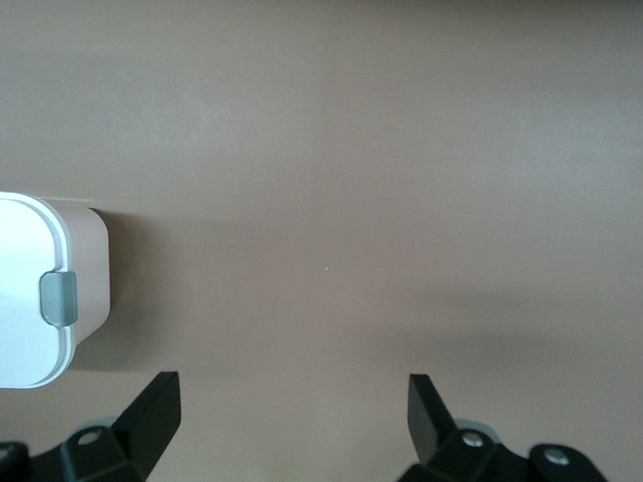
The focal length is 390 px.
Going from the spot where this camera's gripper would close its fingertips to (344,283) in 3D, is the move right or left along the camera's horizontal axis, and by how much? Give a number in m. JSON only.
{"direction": "right", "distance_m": 0.042}

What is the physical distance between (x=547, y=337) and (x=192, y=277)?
565 mm

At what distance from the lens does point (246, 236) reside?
59.0 centimetres

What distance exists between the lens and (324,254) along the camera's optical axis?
59.4 cm

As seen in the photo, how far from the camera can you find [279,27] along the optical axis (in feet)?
1.80

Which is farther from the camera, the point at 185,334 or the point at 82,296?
the point at 185,334

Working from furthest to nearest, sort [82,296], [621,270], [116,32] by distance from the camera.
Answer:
[621,270] → [116,32] → [82,296]

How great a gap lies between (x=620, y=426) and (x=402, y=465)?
1.189ft

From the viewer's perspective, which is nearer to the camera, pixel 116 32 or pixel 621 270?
pixel 116 32

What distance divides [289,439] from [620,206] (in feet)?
2.08

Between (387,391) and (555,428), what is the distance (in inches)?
11.26

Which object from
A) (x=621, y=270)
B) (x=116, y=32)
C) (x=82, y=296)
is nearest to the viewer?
(x=82, y=296)

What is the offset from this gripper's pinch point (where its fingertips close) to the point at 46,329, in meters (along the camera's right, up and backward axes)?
(-0.319, -0.044, -0.294)

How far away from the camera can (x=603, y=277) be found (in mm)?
599

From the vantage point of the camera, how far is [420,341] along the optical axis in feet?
2.01

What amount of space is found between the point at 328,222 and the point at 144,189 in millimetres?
280

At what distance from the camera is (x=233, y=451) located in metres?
0.64

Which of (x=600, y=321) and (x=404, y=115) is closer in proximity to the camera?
(x=404, y=115)

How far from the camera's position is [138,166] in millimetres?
576

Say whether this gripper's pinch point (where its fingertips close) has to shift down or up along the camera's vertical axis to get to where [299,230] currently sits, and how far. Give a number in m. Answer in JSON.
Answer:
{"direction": "up", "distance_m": 0.078}

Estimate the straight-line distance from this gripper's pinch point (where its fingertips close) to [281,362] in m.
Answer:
0.48

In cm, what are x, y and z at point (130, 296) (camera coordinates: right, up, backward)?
(-30.3, -8.5, -60.3)

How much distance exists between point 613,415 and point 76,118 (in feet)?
3.15

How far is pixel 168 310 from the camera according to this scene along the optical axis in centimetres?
60.6

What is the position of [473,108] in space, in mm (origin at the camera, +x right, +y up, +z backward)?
(218, 195, -564)

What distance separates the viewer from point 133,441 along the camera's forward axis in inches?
4.71

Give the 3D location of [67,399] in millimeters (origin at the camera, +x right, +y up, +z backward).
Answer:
(-417, -255, -627)
